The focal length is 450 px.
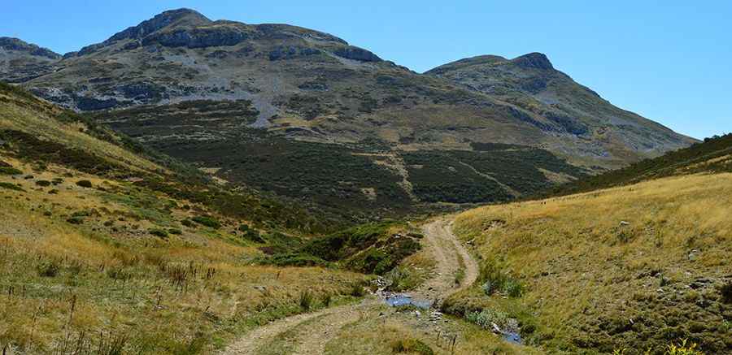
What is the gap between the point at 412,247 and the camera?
3278 cm

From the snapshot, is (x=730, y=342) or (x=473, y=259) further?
(x=473, y=259)

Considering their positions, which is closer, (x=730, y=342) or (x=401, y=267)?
(x=730, y=342)

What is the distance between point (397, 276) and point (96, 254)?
638 inches

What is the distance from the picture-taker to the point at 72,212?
32656 mm

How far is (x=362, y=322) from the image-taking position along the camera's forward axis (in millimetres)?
17469

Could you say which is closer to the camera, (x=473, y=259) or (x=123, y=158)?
(x=473, y=259)

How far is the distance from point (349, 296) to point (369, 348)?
27.0 feet

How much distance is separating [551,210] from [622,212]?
6.44 meters

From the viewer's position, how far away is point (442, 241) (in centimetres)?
3512

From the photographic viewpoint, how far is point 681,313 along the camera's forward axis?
581 inches

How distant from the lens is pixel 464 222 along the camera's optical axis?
132 feet

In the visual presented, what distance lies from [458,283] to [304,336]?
1170 centimetres

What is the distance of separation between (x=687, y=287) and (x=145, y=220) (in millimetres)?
35281

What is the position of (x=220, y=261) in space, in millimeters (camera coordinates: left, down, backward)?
(8783, 5117, -27125)

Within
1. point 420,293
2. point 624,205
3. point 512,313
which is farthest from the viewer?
point 624,205

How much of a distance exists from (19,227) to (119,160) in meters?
45.5

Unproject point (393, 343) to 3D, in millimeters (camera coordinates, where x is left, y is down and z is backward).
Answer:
(-859, 5233, -14141)

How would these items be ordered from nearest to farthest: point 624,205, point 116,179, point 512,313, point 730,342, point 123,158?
point 730,342, point 512,313, point 624,205, point 116,179, point 123,158

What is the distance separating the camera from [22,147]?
5356 cm

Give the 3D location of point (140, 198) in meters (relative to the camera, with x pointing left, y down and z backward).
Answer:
(22.20, 2.08, -44.09)

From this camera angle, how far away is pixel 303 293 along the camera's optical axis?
20.4m

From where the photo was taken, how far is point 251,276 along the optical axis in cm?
2197
